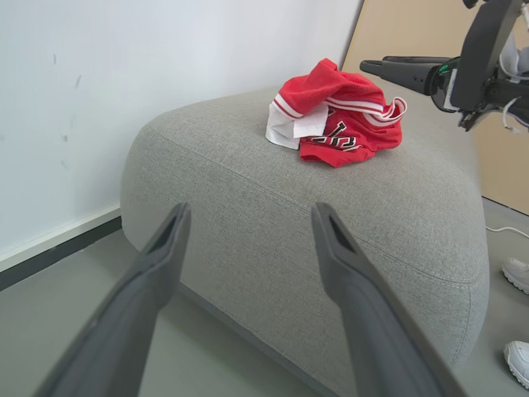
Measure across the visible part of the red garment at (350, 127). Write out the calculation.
Physical span ~ 18.3 cm
Opposite edges: (281, 88), (388, 149)
Span in pixels = sqrt((388 - 281)**2 + (149 - 88)**2) = 123 px
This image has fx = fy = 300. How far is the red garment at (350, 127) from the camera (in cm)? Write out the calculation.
Depth = focal length * physical span / span in pixels = 300 * 18.3 / 123 = 44.6 cm
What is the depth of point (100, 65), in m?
0.497
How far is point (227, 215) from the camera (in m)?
0.403
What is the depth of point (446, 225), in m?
0.373
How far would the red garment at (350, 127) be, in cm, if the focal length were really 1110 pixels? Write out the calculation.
Depth = focal length * physical span / span in pixels = 1110 * 18.3 / 123 = 165.1 cm
